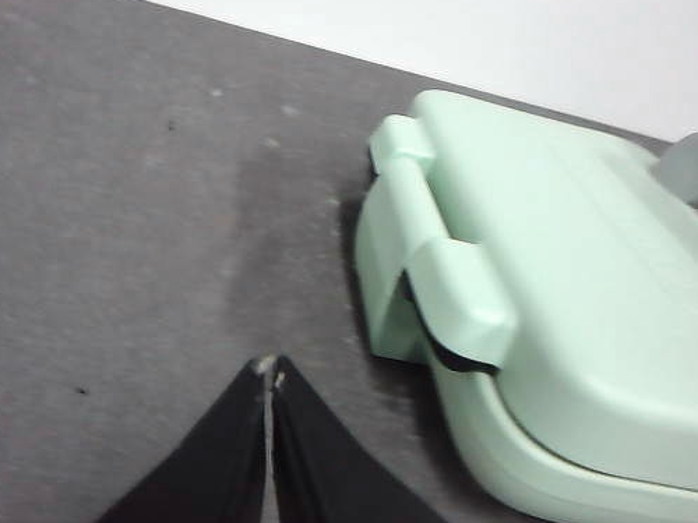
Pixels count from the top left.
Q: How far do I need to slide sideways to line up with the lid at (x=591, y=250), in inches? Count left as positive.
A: -5.2
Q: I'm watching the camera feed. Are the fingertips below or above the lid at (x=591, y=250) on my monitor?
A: below
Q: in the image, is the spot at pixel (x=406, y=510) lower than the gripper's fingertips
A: yes
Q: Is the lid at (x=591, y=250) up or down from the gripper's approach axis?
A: down
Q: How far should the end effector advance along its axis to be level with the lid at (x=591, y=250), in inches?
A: 5.5
